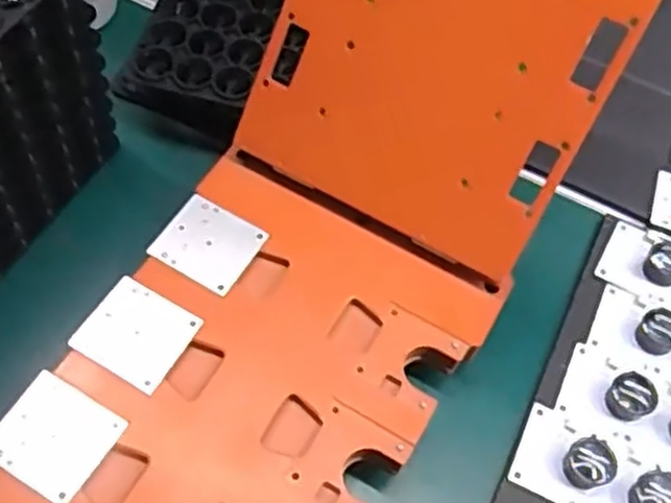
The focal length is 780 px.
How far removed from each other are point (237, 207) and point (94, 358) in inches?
4.34

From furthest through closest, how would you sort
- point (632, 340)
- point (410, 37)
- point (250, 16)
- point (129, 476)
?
point (250, 16)
point (632, 340)
point (410, 37)
point (129, 476)

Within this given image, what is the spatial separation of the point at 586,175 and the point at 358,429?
231mm

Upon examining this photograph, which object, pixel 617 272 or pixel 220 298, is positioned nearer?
pixel 220 298

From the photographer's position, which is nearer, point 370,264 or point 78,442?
point 78,442

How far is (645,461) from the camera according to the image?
0.392m

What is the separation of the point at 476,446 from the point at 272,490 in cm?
11.1

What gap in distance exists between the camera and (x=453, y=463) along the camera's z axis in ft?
1.268

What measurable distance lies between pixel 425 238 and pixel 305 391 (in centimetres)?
10.0

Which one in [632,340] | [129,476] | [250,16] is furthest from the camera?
[250,16]

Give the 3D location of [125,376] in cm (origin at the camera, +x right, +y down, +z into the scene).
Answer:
(-9.7, 5.8, 35.7)

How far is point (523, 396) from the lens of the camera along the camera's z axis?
1.331 ft

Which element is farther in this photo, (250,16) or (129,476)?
(250,16)

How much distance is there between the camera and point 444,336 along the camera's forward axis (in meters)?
0.386

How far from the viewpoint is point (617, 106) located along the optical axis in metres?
0.523

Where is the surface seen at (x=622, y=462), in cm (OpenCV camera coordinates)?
(14.2, 10.5, 39.1)

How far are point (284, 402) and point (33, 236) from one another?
0.179 meters

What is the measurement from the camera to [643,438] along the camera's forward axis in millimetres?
398

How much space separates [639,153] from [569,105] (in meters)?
0.161

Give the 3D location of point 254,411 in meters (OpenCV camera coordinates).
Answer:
(-0.038, 0.074, 0.358)

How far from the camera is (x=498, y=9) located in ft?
1.183

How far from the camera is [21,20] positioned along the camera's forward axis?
1.096 ft

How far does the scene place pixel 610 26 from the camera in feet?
1.136
